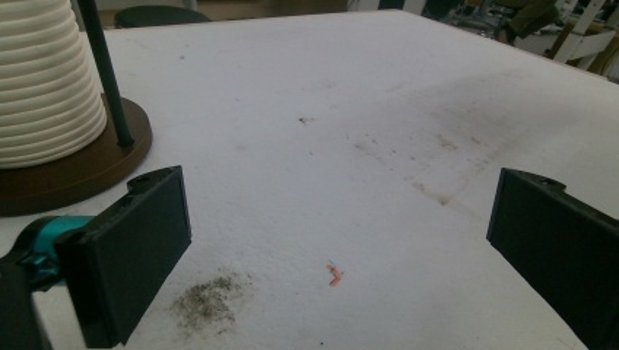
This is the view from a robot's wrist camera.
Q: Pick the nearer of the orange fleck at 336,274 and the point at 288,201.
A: Should be the orange fleck at 336,274.
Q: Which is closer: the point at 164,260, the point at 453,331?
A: Pretty sure it's the point at 164,260.
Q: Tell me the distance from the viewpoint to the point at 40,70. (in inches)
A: I'd say 5.4 inches.
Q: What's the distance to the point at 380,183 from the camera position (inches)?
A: The point at 380,183 sits about 7.8 inches away.
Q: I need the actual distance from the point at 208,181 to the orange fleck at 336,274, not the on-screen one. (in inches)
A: About 3.4 inches.
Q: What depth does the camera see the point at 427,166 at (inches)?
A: Around 8.6 inches.
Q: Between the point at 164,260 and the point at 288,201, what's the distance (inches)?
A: They're about 3.9 inches apart.
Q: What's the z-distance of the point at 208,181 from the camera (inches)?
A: Looks like 7.0 inches.
